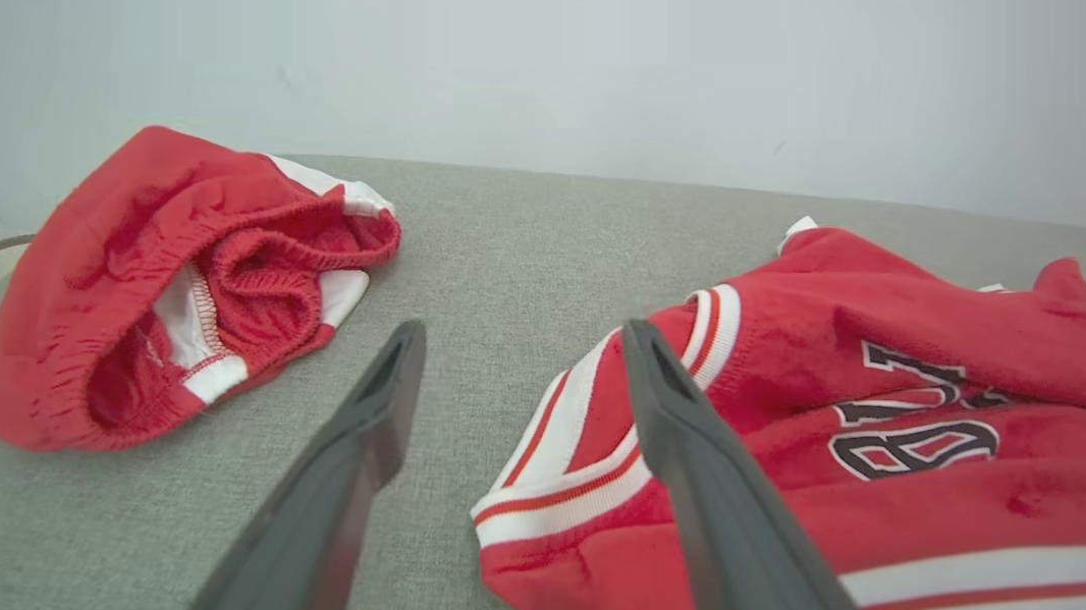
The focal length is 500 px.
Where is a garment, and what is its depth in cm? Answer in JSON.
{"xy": [189, 280], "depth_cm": 19.0}
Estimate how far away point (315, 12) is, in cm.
48.6
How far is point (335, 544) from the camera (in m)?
0.07
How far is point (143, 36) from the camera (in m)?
0.49
